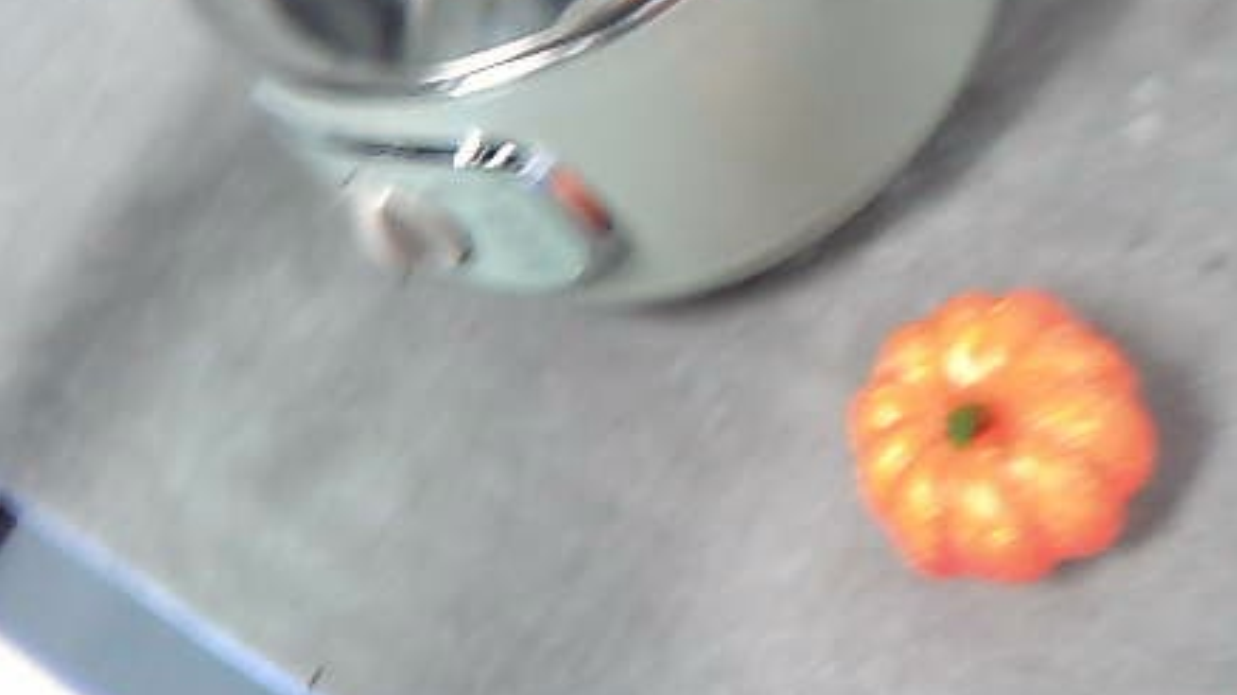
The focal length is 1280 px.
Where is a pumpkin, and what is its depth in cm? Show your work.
Location: (1002, 432)
Edge pixels: (864, 498), (1136, 377)
Span in pixels = √((1136 − 864)² + (498 − 377)²) = 298 px
Actual span ≈ 7.9 cm
Distance from the camera = focal length × actual span / span in pixels = 1280 × 7.9 / 298 = 33.9 cm
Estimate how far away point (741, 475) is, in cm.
41.7
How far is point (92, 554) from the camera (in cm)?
50.1
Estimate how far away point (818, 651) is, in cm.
38.8
